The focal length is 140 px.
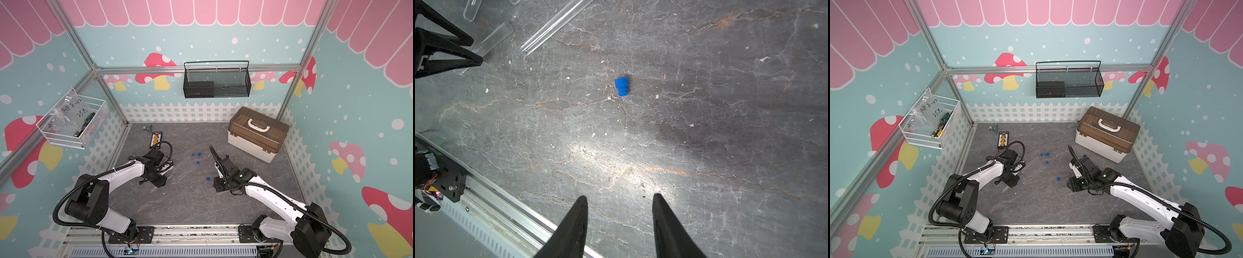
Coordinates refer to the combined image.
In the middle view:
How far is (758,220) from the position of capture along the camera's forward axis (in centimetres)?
16.4

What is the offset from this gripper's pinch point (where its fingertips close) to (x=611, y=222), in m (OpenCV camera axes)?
(-0.011, 0.084, 0.118)

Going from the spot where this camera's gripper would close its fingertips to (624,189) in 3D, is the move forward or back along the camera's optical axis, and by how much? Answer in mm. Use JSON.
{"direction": "forward", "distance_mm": 109}

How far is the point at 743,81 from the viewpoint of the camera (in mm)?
160

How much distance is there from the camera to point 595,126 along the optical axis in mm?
211

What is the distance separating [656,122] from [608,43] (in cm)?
12.0

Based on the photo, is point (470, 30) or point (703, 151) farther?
point (470, 30)

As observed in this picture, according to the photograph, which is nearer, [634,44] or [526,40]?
[634,44]

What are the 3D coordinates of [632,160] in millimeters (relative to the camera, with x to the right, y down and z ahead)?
(20, 46, 199)

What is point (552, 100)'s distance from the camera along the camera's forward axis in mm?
228

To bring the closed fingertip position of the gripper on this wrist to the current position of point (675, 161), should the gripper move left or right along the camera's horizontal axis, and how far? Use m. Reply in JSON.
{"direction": "right", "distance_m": 0.073}

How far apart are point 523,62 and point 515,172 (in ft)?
0.585

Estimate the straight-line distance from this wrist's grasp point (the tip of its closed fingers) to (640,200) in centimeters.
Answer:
11.8

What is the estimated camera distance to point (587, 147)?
216mm

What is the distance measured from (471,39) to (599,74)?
0.227m

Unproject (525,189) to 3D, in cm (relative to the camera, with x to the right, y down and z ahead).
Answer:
(-16.5, 10.8, 25.5)

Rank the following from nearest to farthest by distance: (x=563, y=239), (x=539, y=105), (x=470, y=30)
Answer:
1. (x=563, y=239)
2. (x=539, y=105)
3. (x=470, y=30)

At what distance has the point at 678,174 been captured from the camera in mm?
184

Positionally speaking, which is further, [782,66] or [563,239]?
[782,66]

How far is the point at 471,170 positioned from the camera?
0.960 feet

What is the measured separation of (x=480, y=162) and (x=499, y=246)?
0.156 m

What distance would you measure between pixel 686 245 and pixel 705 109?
14.7 centimetres

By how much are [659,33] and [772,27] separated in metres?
0.114

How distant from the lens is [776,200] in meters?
0.158

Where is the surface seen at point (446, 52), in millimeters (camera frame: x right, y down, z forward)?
(-251, -97, 210)

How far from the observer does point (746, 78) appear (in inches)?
6.25

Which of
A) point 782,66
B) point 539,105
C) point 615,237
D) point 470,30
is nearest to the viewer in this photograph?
point 782,66
